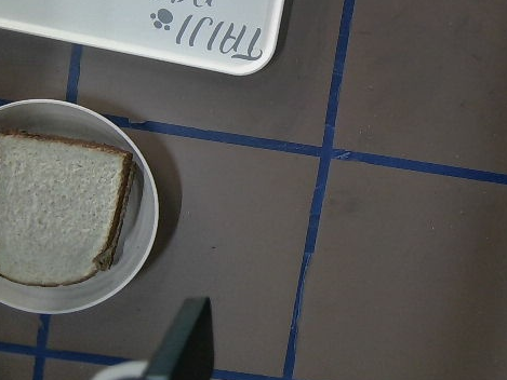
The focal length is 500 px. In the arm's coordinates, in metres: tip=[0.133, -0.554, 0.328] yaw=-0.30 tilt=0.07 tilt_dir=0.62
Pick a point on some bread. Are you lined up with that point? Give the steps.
Bread: at (58, 194)
Spot straight below the gripper: (323, 173)
Error right in the picture ~ -0.237 m
Error up in the picture ~ -0.010 m
Picture right, in the arm's axes = (cos(yaw), sin(yaw)) = (cos(-0.30), sin(-0.30)) = (0.955, -0.296)
Picture up, in the arm's axes = (-sin(yaw), cos(yaw)) = (0.296, 0.955)
Move = error right * picture right + error up * picture up = -0.237 * (0.955, -0.296) + (-0.010) * (0.296, 0.955) = (-0.229, 0.061) m
New position = tip + move = (0.133, -0.554) + (-0.229, 0.061) = (-0.096, -0.493) m
Length of the move = sqrt((-0.229)**2 + 0.061**2) = 0.237 m
Lined up (within 0.02 m)? 0.237 >= 0.02, so no
